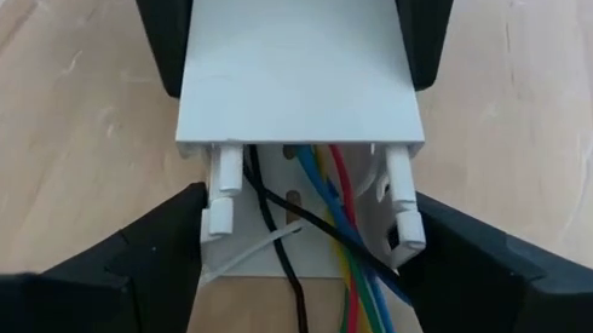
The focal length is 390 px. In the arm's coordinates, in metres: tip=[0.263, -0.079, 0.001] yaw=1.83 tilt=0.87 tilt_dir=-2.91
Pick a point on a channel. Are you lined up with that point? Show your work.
Channel: at (295, 30)
Going straight down, the gripper lands at: (286, 205)
Gap right in the picture ≈ -0.001 m
Gap up in the picture ≈ 0.028 m
Picture right, in the arm's axes = (cos(yaw), sin(yaw)) = (cos(1.83), sin(1.83)) = (-0.256, 0.967)
Picture up, in the arm's axes = (-sin(yaw), cos(yaw)) = (-0.967, -0.256)
Move = gap right * picture right + gap up * picture up = -0.001 * (-0.256, 0.967) + 0.028 * (-0.967, -0.256) = (-0.027, -0.008) m
New position = tip + move = (0.263, -0.079) + (-0.027, -0.008) = (0.236, -0.087) m
Distance to move = sqrt((-0.027)^2 + (-0.008)^2) = 0.028 m
Lined up (within 0.02 m)? 0.028 >= 0.02, so no
